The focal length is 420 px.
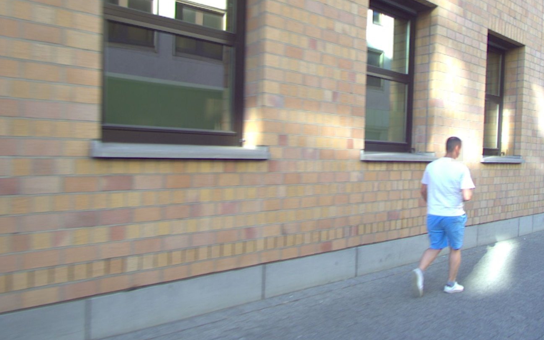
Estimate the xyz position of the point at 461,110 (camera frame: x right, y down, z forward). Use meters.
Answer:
(2.90, -0.88, 6.26)

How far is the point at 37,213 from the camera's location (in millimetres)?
2913

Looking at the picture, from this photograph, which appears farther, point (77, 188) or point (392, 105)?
point (392, 105)

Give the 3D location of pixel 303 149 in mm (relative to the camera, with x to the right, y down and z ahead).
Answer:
(326, -207, 4354)

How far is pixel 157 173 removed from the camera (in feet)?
11.2

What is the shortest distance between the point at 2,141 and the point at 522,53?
27.3 feet

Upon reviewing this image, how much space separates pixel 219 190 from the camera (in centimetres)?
378

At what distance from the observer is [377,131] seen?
18.8 feet

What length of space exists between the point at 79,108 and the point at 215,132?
1.36m

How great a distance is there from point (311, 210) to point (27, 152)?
269 centimetres

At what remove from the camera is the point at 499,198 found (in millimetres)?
7149

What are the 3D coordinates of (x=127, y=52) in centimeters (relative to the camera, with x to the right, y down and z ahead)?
(-123, -96, 355)

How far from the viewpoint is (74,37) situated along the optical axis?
2.98 m

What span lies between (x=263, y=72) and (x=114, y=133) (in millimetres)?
1479

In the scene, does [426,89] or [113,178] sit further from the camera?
[426,89]

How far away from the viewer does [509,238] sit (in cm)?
733

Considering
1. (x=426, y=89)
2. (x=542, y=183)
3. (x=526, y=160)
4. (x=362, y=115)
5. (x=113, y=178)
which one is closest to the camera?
(x=113, y=178)

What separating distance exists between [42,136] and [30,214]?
20.6 inches

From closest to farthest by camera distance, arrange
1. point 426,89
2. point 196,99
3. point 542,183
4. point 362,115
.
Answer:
point 196,99, point 362,115, point 426,89, point 542,183

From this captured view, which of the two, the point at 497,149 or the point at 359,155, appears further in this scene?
the point at 497,149

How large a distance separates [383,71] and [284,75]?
6.95 ft

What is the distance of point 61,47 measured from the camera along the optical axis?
2936 millimetres

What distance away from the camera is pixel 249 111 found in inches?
167
